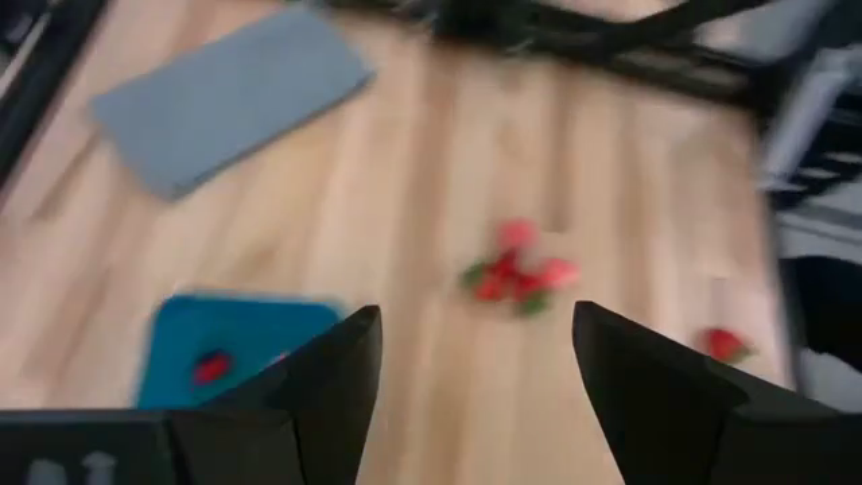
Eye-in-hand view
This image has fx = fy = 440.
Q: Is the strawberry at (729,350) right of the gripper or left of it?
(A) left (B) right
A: (B)
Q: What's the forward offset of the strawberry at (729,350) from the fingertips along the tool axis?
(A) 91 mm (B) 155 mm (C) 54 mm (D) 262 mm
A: (D)
